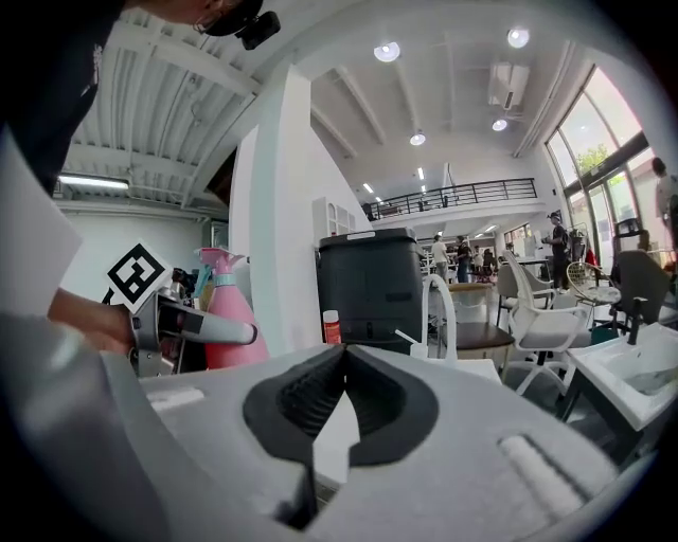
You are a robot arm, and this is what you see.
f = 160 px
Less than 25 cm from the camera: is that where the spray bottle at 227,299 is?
Yes
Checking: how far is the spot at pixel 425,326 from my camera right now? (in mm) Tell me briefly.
Seen from the camera, the spot at pixel 425,326 lies at a depth of 439 mm.
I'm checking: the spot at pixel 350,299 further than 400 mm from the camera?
Yes
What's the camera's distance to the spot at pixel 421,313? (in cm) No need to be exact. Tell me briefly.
The range from the camera to the spot at pixel 421,313 is 71 cm.
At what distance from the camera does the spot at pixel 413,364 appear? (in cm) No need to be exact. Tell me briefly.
The estimated depth of the spot at pixel 413,364 from the camera is 7 cm.
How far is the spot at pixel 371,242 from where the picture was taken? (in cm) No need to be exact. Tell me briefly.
The spot at pixel 371,242 is at a depth of 75 cm.
